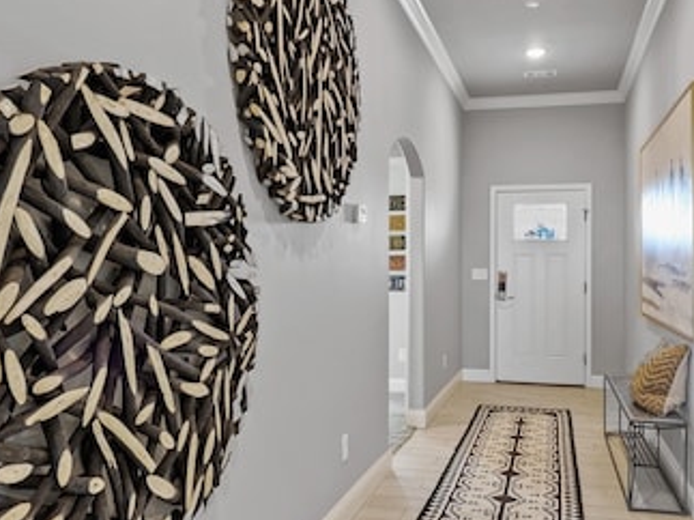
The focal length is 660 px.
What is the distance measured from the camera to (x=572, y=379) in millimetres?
6162

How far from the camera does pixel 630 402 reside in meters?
3.44

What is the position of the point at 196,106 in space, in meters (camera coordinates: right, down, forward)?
(-0.39, -0.41, 1.78)

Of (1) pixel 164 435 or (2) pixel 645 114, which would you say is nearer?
(1) pixel 164 435

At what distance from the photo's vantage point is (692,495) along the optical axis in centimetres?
301

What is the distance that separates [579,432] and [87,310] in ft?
13.2

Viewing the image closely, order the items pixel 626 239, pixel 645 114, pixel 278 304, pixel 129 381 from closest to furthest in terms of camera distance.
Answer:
1. pixel 129 381
2. pixel 278 304
3. pixel 645 114
4. pixel 626 239

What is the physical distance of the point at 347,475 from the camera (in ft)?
9.85

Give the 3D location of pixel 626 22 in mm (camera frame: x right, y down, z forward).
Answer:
(1896, -1602, 4369)

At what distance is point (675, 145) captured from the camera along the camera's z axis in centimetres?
330

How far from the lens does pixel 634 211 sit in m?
5.11

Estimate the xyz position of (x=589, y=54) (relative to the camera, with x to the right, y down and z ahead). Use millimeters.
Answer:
(1905, -1598, 5057)

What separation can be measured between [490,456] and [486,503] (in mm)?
791

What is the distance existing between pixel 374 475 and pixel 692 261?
1.89 meters

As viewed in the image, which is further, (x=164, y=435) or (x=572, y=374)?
(x=572, y=374)

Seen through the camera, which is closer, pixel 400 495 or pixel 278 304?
pixel 278 304

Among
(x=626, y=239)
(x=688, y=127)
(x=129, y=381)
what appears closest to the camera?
(x=129, y=381)

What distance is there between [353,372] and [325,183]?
100cm

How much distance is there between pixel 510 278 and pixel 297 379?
4400 millimetres

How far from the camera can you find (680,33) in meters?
3.35

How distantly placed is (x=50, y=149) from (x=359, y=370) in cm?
221

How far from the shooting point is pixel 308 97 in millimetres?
2332

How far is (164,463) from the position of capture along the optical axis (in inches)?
56.1
